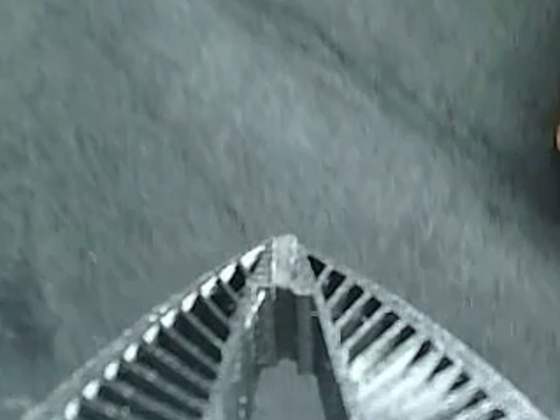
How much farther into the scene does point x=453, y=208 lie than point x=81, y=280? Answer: 3.0 cm
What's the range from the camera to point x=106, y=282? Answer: 16.1 cm
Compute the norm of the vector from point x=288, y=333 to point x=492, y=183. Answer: 9.8 cm
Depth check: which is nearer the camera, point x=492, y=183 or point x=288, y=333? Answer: point x=288, y=333
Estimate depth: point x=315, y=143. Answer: 18.3 cm
